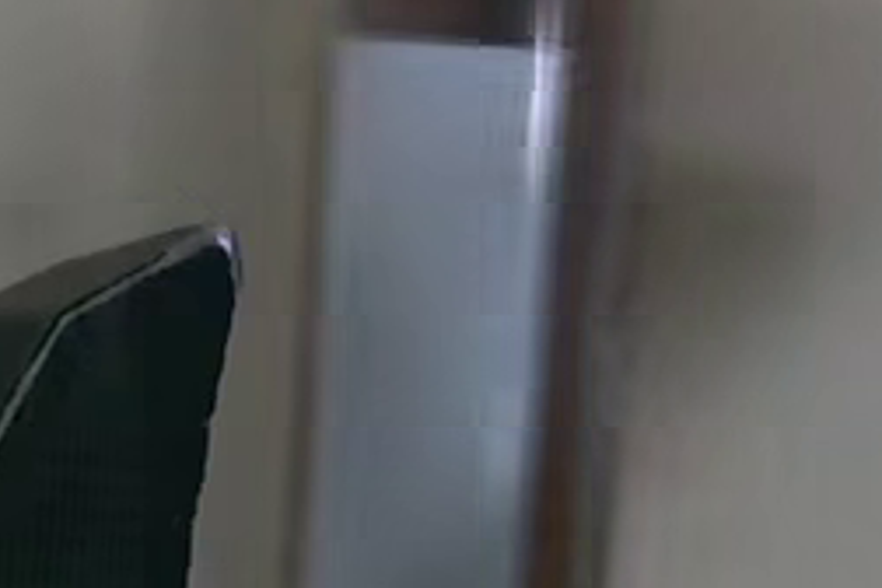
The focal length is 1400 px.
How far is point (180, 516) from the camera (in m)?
0.090
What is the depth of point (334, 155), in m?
0.119
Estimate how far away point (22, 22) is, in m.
0.129
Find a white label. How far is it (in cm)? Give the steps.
Position in the image: (439, 232)
Endpoints: (316, 400), (536, 414)
Size in pixels = sqrt((536 - 316)^2 + (414 - 400)^2) = 220 px
Actual size ≈ 1.9 cm
Distance from the camera = focal length * actual size / size in pixels = 1400 * 1.9 / 220 = 12.1 cm
